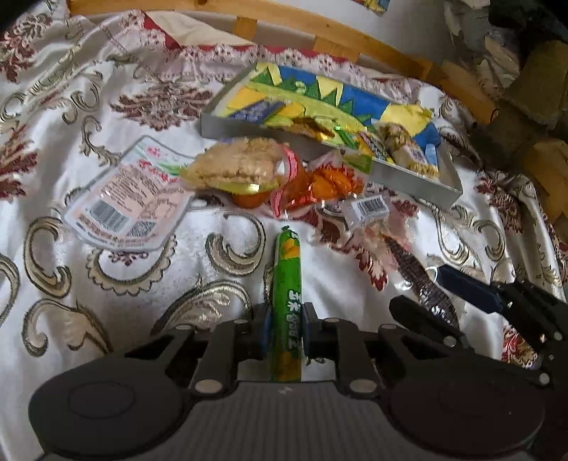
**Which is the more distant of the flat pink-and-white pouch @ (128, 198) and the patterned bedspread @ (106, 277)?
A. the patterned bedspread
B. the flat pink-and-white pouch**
B

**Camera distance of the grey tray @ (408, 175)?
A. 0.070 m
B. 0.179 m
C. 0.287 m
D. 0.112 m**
C

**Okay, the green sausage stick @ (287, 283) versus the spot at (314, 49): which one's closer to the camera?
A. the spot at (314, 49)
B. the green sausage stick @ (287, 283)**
B

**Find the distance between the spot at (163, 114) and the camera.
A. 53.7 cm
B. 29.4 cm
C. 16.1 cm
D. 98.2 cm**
B

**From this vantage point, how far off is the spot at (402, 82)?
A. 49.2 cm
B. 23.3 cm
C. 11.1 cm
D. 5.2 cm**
A

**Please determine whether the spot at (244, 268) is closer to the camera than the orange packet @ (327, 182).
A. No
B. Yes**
B

